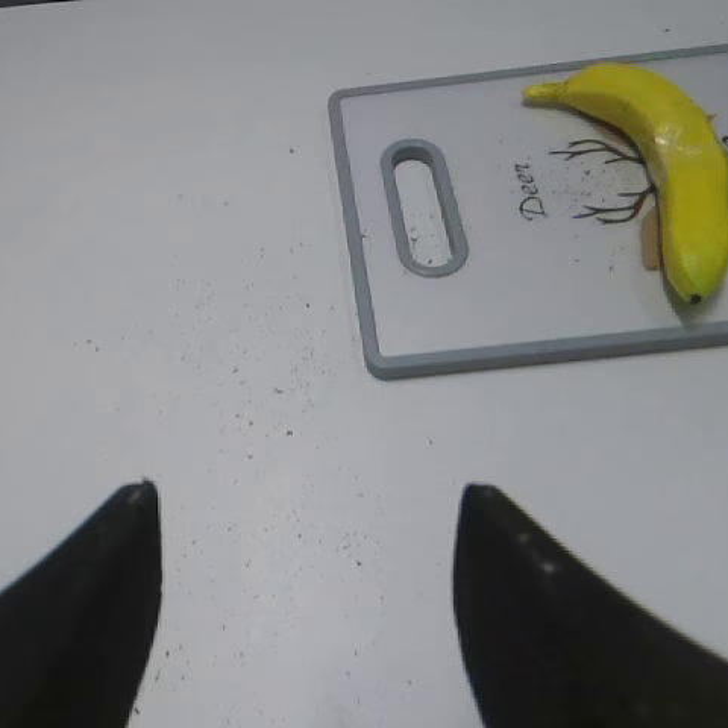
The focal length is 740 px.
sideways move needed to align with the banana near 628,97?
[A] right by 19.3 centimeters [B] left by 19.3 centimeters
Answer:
[A] right by 19.3 centimeters
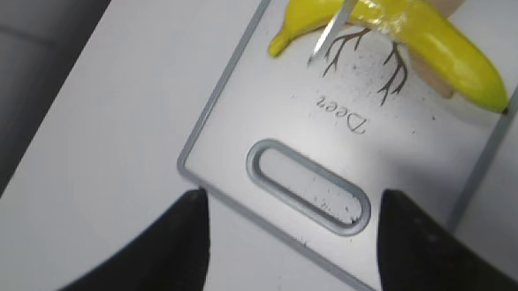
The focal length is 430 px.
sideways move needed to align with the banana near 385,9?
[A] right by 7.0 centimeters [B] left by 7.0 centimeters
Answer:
[A] right by 7.0 centimeters
